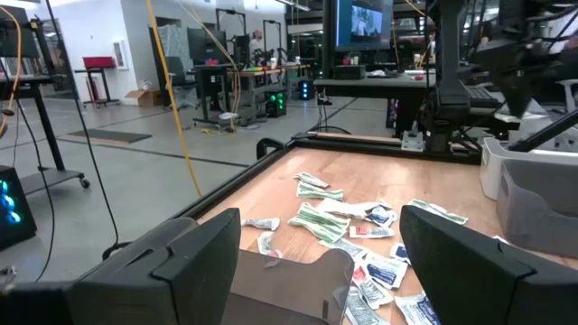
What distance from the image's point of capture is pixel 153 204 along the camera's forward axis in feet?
7.323

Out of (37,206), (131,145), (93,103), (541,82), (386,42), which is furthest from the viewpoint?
(93,103)

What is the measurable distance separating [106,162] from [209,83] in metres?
1.952

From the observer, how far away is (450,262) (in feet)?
0.255

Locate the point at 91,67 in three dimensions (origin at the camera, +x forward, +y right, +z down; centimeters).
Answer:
(496.2, -342.8, -168.5)

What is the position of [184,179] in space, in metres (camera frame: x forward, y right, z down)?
(2.667, -0.976, 0.125)

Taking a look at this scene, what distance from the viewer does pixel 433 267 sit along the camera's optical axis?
0.281ft

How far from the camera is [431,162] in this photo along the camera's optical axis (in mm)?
671

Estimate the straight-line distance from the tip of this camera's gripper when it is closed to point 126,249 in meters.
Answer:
0.213

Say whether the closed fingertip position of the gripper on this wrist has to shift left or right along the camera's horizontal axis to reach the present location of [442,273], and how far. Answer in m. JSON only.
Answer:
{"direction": "right", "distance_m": 0.032}

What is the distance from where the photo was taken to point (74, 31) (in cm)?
492.4

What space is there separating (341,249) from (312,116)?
4.791 m

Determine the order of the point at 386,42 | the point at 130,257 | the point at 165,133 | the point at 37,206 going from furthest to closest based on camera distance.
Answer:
1. the point at 165,133
2. the point at 37,206
3. the point at 386,42
4. the point at 130,257

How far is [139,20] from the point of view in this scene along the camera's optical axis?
4.876m

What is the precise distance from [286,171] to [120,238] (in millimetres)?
1649

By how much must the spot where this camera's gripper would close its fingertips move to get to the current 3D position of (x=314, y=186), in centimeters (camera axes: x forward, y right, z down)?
(46.4, 3.5, 2.2)

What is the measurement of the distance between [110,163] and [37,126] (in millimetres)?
1556

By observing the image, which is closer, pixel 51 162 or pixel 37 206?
pixel 37 206

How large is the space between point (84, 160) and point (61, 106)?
2.626 metres

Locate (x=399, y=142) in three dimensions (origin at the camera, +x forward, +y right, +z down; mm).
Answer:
(782, 289, -62)

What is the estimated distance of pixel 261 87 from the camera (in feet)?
14.996

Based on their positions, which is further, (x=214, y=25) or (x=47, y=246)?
(x=214, y=25)

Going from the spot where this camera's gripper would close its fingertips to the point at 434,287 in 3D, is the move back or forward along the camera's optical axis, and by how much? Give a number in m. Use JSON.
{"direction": "back", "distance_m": 0.024}

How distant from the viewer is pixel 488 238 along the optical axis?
7.6cm

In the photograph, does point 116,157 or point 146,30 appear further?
point 146,30

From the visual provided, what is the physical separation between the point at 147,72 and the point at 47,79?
127.62 inches

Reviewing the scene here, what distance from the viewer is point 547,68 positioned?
420 mm
